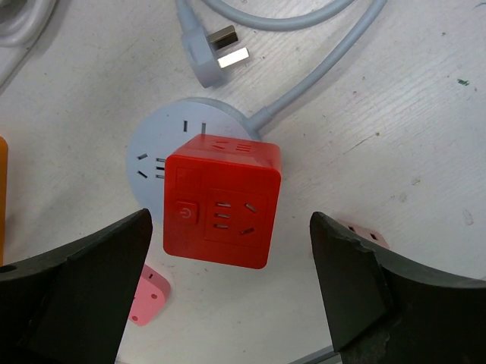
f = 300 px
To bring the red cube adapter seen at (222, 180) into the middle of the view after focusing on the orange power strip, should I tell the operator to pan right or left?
Right.
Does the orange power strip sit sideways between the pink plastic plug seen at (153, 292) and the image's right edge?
No.
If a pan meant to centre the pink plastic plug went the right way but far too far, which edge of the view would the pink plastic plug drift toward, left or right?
Right.
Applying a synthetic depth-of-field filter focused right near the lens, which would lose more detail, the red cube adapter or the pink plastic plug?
The pink plastic plug.
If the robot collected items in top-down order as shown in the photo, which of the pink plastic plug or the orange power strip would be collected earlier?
The orange power strip.
